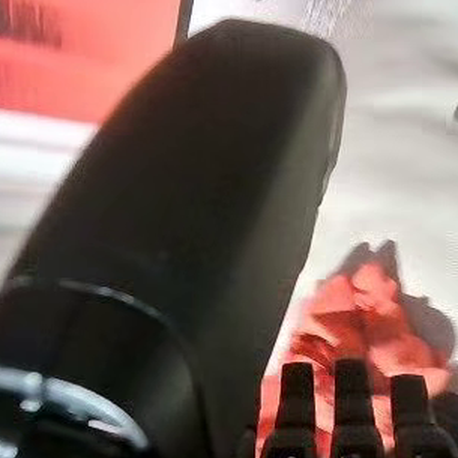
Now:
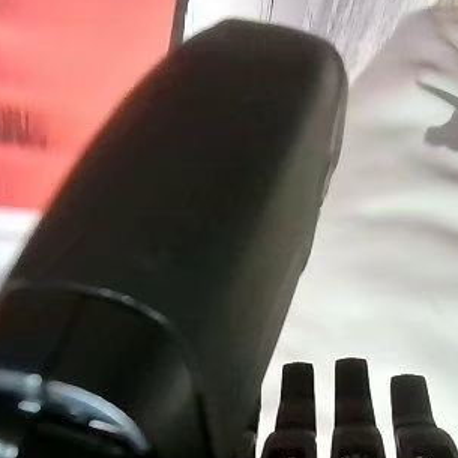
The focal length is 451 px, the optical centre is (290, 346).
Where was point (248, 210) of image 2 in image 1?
on the gripper
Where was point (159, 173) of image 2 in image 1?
on the gripper
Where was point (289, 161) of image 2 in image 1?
on the gripper
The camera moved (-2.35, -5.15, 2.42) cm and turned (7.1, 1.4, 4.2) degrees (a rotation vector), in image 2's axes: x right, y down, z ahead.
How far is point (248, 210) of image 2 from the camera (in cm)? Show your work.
In image 1: it moves with the camera, so can't triangulate
Depth ≈ 6.4 cm
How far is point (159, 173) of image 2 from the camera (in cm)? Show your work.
In image 1: it moves with the camera, so can't triangulate
Depth ≈ 6.2 cm
